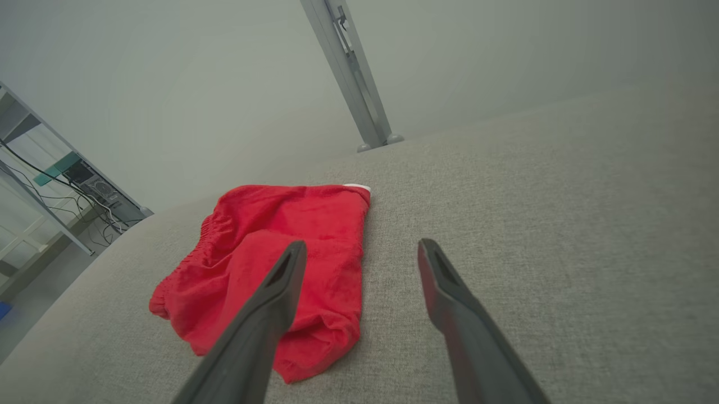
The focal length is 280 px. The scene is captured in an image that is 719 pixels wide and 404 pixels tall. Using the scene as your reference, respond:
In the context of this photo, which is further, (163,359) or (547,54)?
(547,54)

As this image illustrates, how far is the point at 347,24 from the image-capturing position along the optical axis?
50.2cm

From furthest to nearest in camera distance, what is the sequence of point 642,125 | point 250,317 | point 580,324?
point 642,125, point 580,324, point 250,317

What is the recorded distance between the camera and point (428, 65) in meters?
0.52

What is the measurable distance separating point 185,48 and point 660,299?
78.5 centimetres

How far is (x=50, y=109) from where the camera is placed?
2.540ft

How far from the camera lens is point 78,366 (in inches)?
10.13

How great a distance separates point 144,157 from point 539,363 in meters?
1.07

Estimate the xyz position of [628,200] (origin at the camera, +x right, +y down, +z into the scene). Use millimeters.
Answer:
(163, 0, 161)

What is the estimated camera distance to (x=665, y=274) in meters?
0.12

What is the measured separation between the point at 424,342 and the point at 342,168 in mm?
242

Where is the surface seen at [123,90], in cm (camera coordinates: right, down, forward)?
(-59.9, -28.4, 68.5)

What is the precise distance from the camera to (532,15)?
42.9 centimetres

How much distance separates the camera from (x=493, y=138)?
269mm

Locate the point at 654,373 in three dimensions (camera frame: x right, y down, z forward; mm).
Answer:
(120, 70, 103)

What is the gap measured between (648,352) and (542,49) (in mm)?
510

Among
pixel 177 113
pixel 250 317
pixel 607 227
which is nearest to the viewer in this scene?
pixel 250 317

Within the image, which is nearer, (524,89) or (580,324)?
(580,324)

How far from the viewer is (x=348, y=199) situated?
0.767 ft

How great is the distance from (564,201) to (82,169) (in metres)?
1.57

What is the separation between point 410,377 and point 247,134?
2.314 ft

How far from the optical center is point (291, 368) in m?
0.15
